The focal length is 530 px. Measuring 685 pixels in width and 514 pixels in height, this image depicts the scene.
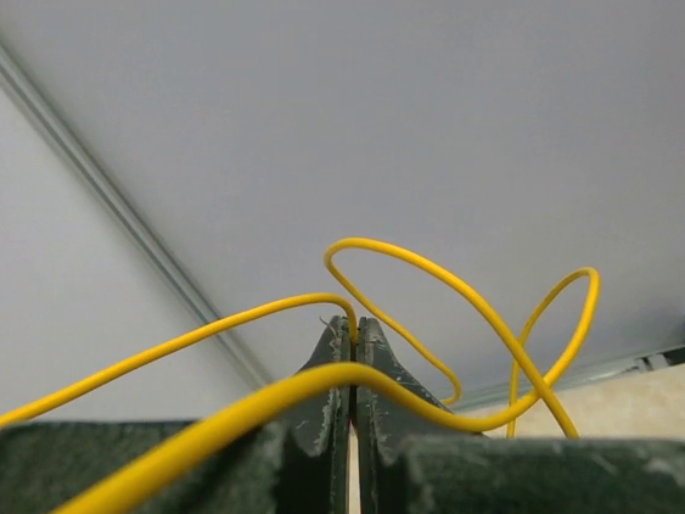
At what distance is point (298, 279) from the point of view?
865 mm

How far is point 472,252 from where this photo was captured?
0.79 metres

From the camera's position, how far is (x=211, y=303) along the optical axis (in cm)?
92.4

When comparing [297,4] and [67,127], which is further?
[67,127]

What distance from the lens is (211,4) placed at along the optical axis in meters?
0.65

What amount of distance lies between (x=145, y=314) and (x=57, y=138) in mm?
285

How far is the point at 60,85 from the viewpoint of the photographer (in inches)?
29.13

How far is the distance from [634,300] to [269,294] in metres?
0.58

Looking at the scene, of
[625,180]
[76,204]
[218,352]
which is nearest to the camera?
[625,180]

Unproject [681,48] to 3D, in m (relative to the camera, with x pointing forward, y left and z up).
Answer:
(0.590, -0.390, 0.240)

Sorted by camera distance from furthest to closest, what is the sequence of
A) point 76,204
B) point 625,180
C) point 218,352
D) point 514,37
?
point 218,352, point 76,204, point 625,180, point 514,37

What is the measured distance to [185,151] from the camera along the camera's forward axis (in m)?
0.77

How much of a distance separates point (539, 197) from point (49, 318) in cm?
66.6

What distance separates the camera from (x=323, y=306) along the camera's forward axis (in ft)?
2.93

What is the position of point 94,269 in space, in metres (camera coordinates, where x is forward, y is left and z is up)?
(0.759, 0.355, -0.018)

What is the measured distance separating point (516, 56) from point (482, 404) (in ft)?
1.82

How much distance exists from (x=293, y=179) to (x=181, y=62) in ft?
0.70

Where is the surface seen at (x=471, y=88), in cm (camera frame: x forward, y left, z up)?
(65.3, -16.1, 21.0)

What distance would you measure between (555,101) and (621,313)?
363 mm

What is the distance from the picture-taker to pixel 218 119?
28.80 inches

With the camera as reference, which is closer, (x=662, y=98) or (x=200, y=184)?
(x=662, y=98)

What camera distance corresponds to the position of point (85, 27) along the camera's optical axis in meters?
0.69

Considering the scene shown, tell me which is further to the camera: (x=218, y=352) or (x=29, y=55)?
(x=218, y=352)
